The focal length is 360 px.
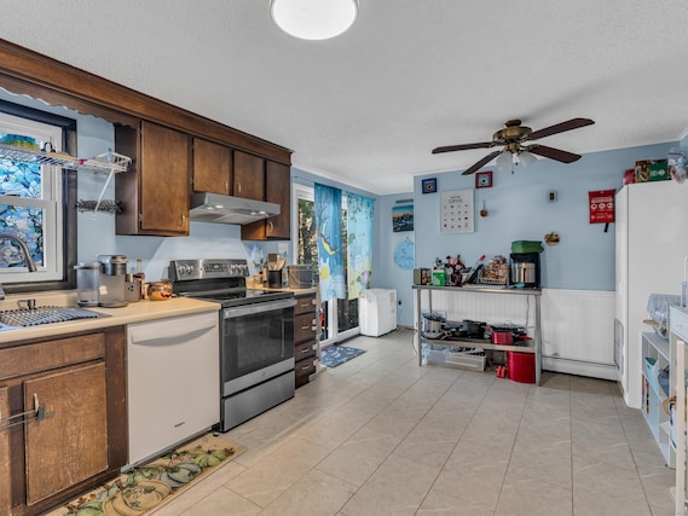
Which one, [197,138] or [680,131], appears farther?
[680,131]

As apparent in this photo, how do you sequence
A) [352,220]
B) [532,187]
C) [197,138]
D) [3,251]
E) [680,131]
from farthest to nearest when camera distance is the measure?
[352,220]
[532,187]
[680,131]
[197,138]
[3,251]

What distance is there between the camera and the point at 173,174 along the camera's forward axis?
2573mm

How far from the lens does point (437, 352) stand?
164 inches

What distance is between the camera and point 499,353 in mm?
4098

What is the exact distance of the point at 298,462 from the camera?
2.17 meters

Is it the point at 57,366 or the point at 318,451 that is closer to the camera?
the point at 57,366

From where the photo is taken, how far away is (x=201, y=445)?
2.31 m

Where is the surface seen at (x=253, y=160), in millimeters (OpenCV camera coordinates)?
(-827, -889, 3236)

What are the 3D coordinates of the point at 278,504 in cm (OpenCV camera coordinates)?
(-33, 124, 180)

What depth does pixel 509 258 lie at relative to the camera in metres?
4.16

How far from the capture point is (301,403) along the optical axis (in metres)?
3.03

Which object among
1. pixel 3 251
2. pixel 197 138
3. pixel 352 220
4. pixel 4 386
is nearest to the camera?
pixel 4 386

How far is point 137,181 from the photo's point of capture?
2.37 metres

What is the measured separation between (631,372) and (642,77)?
2.21 meters

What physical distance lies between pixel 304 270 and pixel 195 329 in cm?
138

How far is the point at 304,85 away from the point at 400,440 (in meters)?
2.40

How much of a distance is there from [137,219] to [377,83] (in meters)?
1.80

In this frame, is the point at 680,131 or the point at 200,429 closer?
the point at 200,429

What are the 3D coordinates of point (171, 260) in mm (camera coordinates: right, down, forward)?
(-1400, 19, 2850)

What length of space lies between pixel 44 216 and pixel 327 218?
3.10 m

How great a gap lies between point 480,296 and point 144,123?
3760 mm

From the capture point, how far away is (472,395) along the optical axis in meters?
3.26
